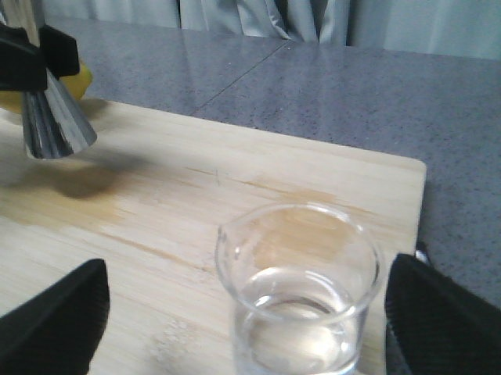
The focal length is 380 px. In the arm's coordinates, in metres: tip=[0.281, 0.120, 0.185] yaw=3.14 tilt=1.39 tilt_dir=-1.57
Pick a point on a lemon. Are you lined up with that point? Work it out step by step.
Lemon: pixel (77, 83)
Going straight down, the gripper lands at: (263, 373)
Error right in the image: about -0.144 m
Error up in the image: about 0.236 m
Image right, in the arm's axes = (cos(yaw), sin(yaw)) = (cos(3.14), sin(3.14)) = (-1.000, 0.002)
Image up, in the arm's axes = (-sin(yaw), cos(yaw)) = (-0.002, -1.000)
Move = error right * image right + error up * image up = -0.144 * (-1.000, 0.002) + 0.236 * (-0.002, -1.000) = (0.144, -0.236) m
Target = tip + move = (0.281, 0.120) + (0.144, -0.236) = (0.425, -0.116) m
Length of the move = sqrt(0.144^2 + (-0.236)^2) = 0.276 m
Lined up (within 0.02 m)? 0.276 >= 0.02, so no
